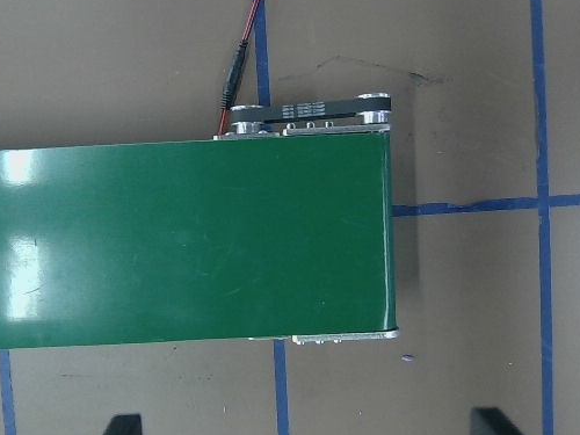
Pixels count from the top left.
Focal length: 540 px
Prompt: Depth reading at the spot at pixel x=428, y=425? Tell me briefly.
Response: About 48.7 centimeters from the camera.

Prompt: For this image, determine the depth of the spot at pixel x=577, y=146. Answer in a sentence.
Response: The spot at pixel x=577, y=146 sits about 48.0 centimeters away.

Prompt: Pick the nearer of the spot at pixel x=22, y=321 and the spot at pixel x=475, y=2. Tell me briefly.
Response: Closer: the spot at pixel x=22, y=321

